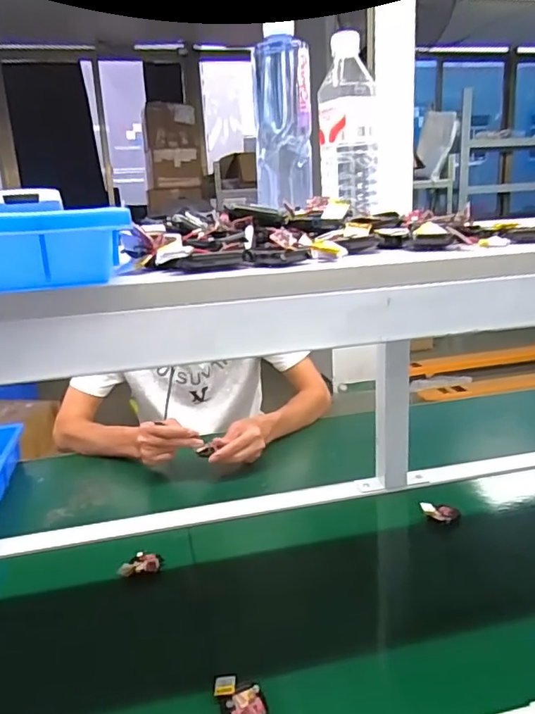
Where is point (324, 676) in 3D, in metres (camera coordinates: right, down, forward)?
(0.057, 0.324, 0.556)

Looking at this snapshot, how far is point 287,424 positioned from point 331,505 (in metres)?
0.226

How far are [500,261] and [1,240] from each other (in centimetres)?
33.2

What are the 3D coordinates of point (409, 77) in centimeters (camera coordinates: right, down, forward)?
(18.6, -36.7, 72.0)

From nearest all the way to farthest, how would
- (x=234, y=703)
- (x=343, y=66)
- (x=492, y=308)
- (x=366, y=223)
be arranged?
(x=492, y=308)
(x=366, y=223)
(x=234, y=703)
(x=343, y=66)

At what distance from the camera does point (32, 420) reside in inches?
91.19

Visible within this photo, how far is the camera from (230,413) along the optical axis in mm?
1225

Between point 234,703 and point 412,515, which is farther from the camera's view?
point 412,515

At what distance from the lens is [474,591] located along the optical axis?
719 mm

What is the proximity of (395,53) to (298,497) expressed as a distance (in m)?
0.644

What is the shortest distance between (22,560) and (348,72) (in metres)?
0.744

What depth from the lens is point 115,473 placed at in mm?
999

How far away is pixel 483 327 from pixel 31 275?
0.992 ft

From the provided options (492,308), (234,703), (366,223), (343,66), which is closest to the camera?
(492,308)

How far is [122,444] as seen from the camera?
3.257 feet

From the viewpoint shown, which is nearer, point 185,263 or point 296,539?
point 185,263

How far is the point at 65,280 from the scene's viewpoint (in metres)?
0.325

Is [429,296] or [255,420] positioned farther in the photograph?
[255,420]

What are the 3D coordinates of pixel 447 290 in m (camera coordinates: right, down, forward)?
(0.126, -0.047, 0.385)

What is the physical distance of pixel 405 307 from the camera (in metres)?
0.379

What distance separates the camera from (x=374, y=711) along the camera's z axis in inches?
20.14

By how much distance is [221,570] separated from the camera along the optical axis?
71.9 cm

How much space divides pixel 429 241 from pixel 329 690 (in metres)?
0.439
